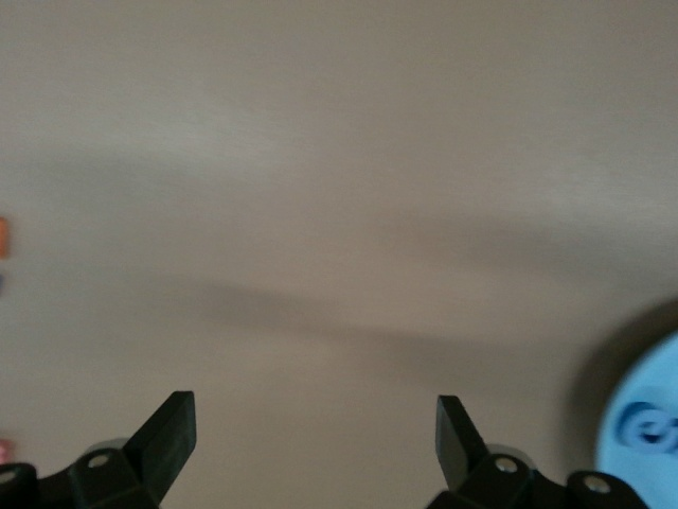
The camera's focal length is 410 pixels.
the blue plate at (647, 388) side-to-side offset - Right 0.21 metres
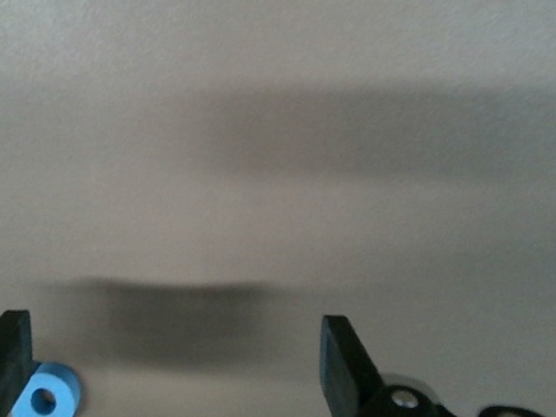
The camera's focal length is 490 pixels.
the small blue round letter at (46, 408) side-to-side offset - Left 0.05 metres
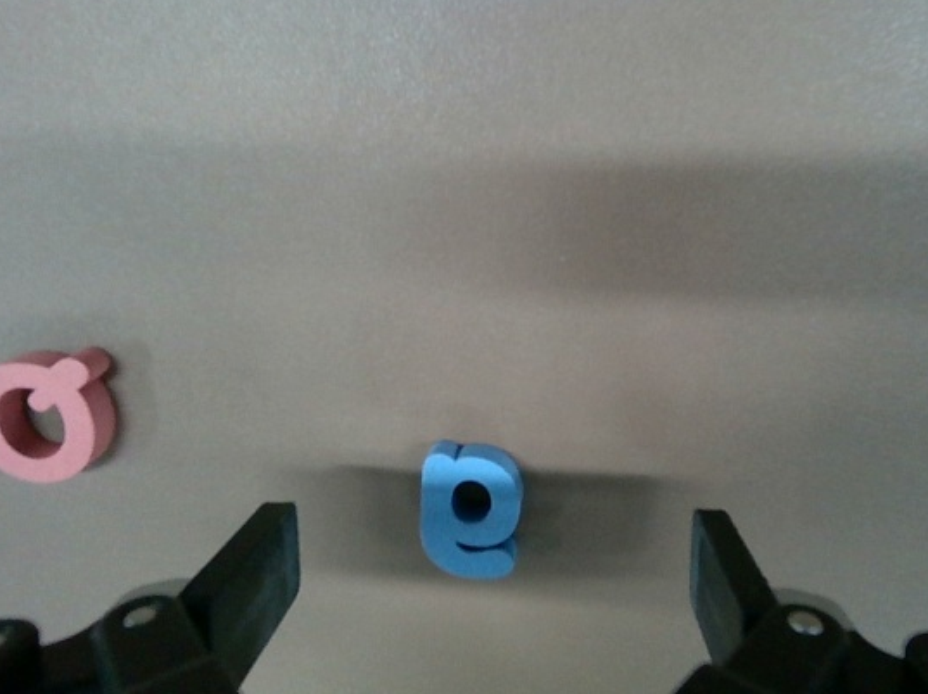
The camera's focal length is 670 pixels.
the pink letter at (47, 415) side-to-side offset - Left 0.11 metres
